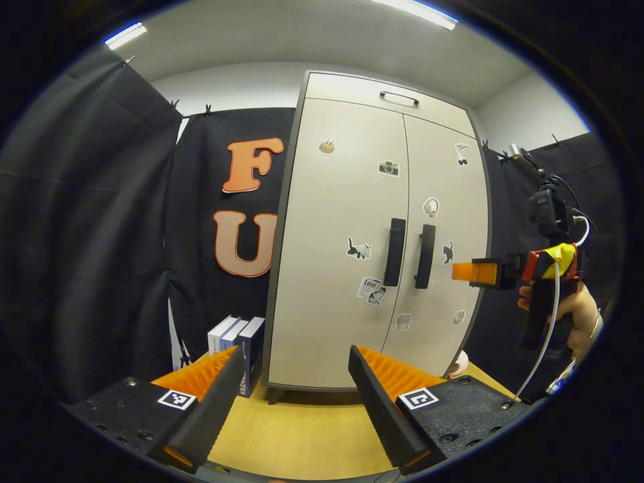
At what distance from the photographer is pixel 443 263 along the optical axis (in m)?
0.454

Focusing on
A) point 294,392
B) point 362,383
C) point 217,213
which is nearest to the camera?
point 362,383

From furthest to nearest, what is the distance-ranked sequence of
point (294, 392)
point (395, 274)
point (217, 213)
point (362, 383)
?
point (217, 213)
point (294, 392)
point (395, 274)
point (362, 383)

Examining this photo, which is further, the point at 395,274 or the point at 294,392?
the point at 294,392

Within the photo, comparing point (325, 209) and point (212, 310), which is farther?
point (212, 310)

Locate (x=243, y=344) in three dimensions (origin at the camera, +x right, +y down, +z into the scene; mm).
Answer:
(-200, 312, 481)

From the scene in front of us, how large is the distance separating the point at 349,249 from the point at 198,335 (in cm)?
112.3

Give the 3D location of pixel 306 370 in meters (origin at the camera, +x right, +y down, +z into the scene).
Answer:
(-0.028, 0.364, 0.444)

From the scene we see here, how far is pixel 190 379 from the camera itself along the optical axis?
7.6 cm

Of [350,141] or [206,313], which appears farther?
[206,313]

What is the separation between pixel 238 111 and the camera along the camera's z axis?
0.994 meters

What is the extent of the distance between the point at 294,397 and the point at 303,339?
1.049 feet

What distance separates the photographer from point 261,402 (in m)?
0.466

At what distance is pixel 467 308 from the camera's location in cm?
45.6

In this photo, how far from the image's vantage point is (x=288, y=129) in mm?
982

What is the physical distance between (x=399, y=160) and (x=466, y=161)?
0.758 feet

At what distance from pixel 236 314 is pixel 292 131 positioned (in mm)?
984

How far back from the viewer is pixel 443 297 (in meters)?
0.453

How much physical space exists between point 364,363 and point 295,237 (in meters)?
0.350

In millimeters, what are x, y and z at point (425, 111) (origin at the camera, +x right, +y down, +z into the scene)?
(321, -433, 471)

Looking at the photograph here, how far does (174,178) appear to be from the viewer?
90.0cm

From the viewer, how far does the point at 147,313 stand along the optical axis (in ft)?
2.352

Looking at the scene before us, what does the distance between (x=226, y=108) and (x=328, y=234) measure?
1242mm
